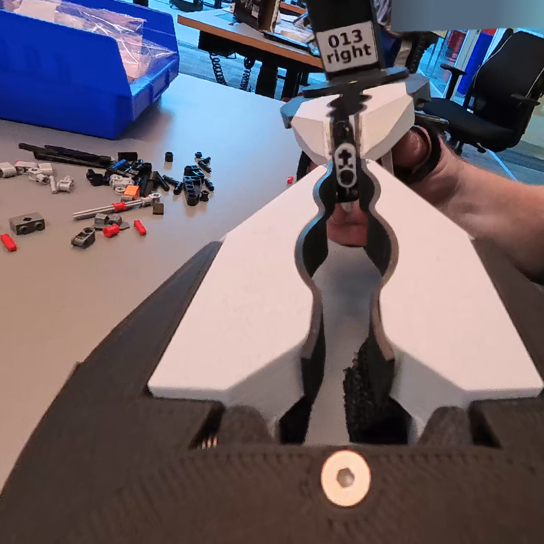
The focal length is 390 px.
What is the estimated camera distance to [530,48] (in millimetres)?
1902

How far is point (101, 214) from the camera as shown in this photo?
1.022 feet

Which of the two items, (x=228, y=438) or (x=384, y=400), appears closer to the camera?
(x=228, y=438)

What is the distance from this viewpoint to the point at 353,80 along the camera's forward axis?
9.15 inches

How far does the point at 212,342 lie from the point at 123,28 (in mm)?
549

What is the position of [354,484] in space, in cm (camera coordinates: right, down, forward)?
(1.2, 2.7, 5.5)

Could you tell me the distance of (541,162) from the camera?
3260mm

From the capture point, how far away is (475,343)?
0.07 meters

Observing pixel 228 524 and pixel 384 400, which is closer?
pixel 228 524

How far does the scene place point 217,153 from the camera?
44.5cm

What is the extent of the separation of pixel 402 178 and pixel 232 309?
0.629ft

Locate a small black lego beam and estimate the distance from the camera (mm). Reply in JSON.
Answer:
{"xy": [349, 193], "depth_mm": 133}

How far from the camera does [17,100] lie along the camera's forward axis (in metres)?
0.39

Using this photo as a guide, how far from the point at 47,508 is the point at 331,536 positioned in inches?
1.44

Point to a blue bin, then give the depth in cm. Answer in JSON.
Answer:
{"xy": [31, 60], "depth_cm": 36.5}

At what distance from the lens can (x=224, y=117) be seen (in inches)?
21.04

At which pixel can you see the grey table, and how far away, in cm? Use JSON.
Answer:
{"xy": [6, 320], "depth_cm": 24.3}

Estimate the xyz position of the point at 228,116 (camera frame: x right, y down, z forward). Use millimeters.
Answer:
(-56, -220, 538)

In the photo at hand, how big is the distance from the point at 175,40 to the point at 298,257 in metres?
0.54
